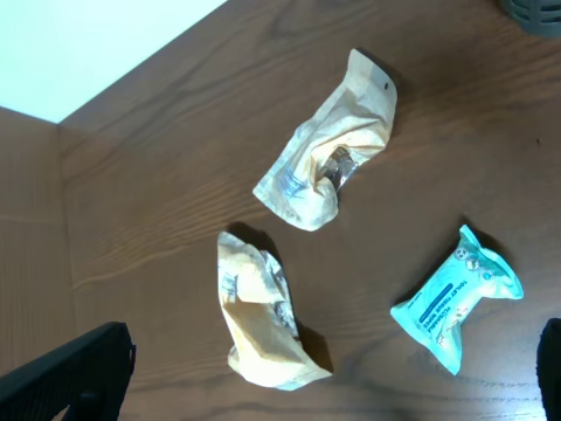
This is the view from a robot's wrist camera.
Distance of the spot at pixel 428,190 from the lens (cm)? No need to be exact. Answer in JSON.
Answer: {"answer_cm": 41}
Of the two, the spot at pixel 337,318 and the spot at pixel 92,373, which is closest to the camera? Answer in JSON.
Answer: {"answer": "spot at pixel 92,373"}
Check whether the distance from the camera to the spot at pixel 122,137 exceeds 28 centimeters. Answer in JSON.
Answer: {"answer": true}
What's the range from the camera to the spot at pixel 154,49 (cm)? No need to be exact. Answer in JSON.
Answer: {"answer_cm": 68}
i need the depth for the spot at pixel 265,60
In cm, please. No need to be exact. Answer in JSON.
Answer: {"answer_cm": 55}
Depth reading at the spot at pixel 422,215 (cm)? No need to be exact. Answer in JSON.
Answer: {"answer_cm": 41}
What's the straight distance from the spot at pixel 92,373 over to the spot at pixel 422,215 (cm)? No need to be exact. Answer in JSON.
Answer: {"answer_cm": 38}
